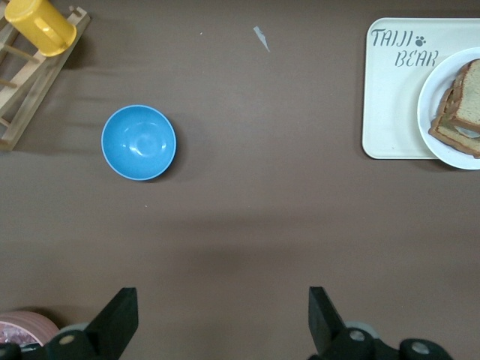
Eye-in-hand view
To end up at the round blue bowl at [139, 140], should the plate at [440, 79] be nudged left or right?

left

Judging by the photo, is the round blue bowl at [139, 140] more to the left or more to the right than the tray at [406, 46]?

left

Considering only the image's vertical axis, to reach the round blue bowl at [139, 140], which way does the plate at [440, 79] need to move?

down

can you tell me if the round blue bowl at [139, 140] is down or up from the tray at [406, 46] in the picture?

down

